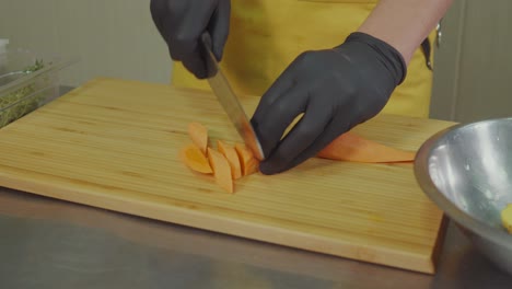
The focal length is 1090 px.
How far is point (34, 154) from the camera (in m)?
1.29
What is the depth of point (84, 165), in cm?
126.4
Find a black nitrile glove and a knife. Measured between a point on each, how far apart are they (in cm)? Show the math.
Black nitrile glove: at (325, 99), depth: about 121.6 cm
Knife: at (230, 100), depth: about 121.2 cm
Gap across the image: about 10.7 cm
Depth gap = 121.6 - 121.2 = 0.4 cm
Distance = sqrt(gap across the image^2 + depth gap^2) = sqrt(10.7^2 + 0.4^2) = 10.7 cm
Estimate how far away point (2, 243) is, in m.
1.15
